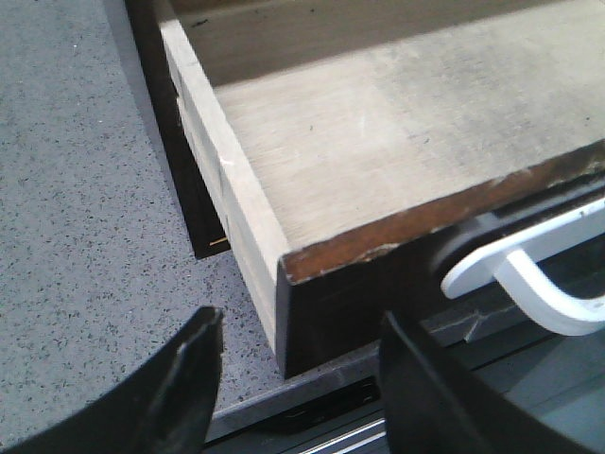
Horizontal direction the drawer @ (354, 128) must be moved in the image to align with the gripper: left.
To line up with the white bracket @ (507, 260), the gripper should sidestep right.
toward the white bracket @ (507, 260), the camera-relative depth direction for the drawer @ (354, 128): closer
